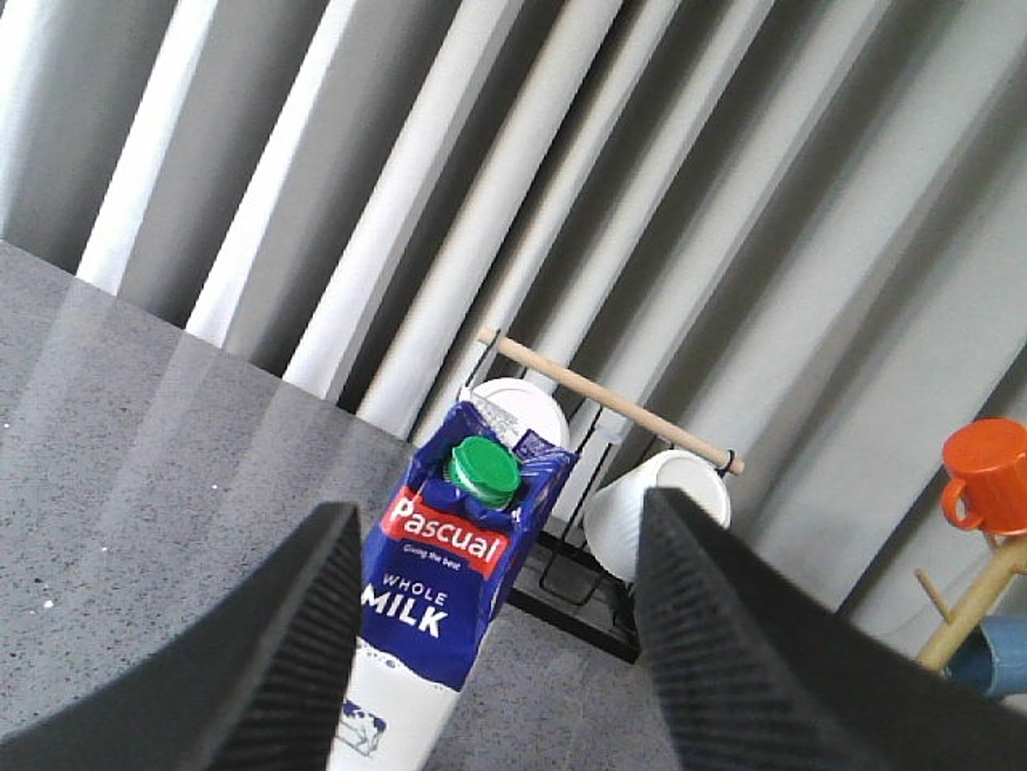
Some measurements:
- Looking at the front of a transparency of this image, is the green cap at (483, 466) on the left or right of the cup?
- left
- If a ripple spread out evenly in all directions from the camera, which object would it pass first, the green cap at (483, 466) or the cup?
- the green cap
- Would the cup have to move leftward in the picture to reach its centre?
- yes
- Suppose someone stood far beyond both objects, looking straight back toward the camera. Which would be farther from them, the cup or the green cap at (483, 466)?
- the green cap
